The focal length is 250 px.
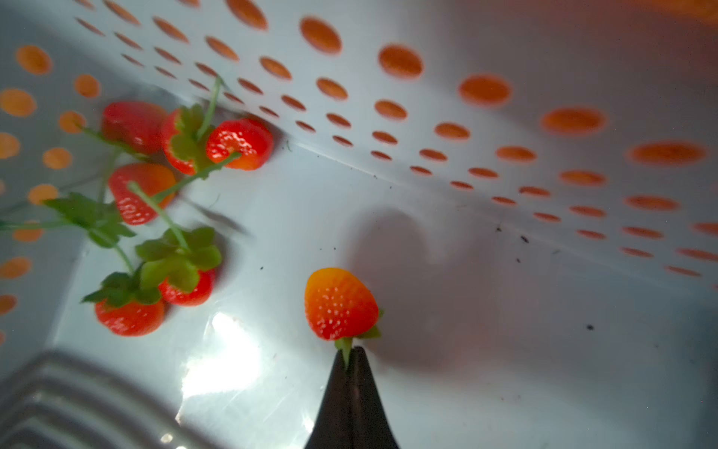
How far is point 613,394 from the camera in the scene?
3.90 inches

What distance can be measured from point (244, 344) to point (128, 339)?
0.057m

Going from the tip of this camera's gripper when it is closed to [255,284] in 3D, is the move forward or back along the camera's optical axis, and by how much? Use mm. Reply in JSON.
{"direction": "forward", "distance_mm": 19}

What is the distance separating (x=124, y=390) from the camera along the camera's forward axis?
4.62 inches

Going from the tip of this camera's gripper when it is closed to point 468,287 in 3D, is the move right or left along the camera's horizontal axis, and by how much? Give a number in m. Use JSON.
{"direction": "right", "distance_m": 0.048}

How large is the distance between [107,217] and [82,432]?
0.099 m

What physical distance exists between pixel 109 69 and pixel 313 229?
0.343ft

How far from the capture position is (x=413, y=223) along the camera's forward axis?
0.357ft

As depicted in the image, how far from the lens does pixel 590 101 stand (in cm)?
3.8

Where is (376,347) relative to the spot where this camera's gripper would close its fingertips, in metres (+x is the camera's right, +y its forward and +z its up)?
(0.010, 0.013, 0.000)

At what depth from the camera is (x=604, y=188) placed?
5.6cm

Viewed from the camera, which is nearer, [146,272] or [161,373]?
[146,272]

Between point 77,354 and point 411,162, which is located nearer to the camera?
point 411,162

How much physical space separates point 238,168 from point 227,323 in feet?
0.214

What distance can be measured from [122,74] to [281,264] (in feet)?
0.336

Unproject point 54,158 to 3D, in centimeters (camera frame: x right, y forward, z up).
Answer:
(-11.6, 9.8, 2.2)

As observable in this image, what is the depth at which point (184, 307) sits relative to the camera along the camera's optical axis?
0.348 ft

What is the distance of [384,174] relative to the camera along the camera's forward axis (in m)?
0.107

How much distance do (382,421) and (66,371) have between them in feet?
0.511

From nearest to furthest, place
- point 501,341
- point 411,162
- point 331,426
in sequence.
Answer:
point 331,426 < point 411,162 < point 501,341

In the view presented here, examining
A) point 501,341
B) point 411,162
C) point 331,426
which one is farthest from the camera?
point 501,341

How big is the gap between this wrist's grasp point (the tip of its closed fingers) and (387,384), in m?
0.024

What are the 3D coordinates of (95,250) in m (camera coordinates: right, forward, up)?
(-0.124, 0.122, -0.014)

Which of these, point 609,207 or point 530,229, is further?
point 530,229

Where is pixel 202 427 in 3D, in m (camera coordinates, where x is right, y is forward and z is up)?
(-0.068, 0.114, -0.088)

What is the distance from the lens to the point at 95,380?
0.119m

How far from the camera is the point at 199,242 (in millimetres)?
102
